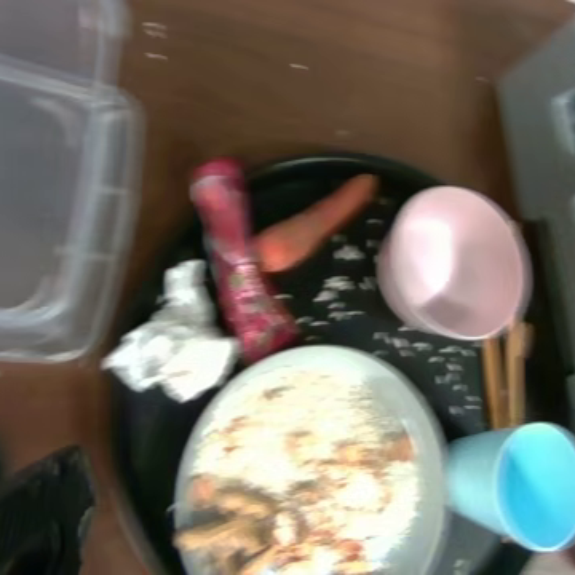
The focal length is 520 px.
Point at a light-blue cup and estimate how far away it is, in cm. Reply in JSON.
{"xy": [518, 470], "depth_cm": 37.1}
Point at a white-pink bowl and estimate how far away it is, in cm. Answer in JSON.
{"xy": [454, 265], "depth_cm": 44.6}
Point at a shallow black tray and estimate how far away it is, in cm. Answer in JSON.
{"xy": [152, 420], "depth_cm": 32.0}
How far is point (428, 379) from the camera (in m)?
0.41
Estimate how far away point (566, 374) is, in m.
0.45
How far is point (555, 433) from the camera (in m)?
0.34
